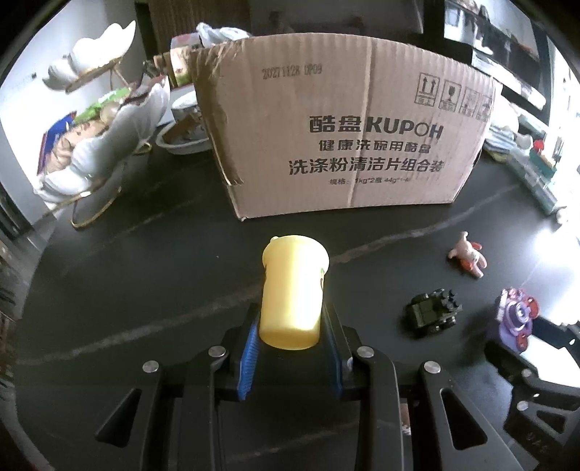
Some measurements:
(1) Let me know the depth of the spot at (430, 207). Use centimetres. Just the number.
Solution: 19.8
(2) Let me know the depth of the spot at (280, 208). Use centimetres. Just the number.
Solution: 19.3
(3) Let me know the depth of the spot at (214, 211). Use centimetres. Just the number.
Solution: 21.6
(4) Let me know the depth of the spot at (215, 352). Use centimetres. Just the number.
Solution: 7.4
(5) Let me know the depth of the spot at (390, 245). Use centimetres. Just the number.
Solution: 17.7
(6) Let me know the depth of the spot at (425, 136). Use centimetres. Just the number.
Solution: 12.9
